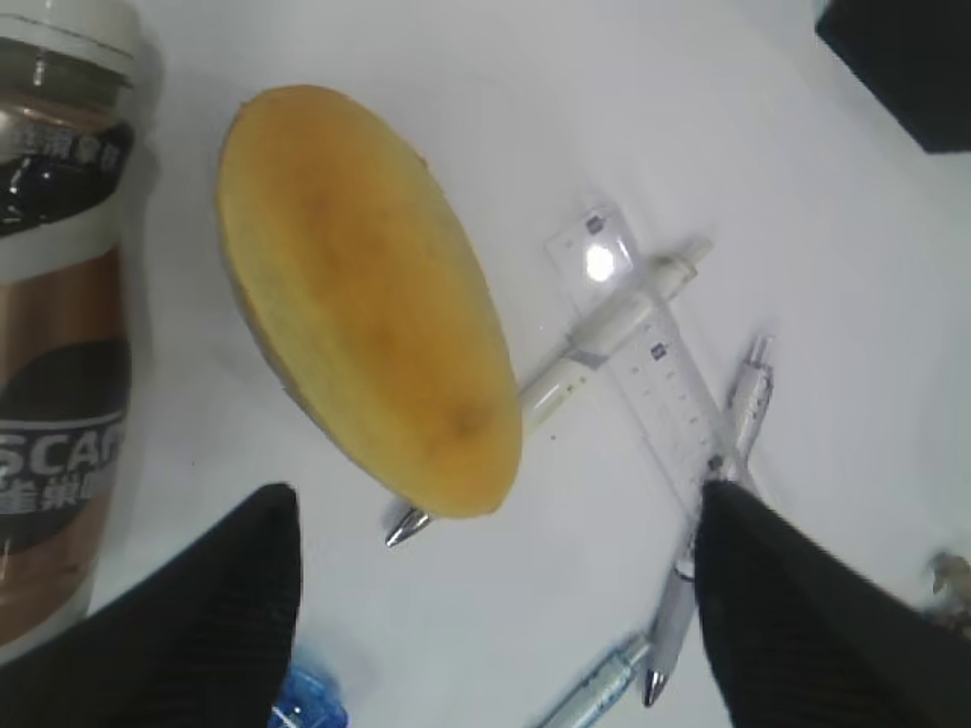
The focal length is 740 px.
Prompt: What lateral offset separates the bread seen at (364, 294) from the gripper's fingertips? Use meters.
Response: 0.030 meters to the left

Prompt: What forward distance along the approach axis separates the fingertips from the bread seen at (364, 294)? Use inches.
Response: About 2.3 inches

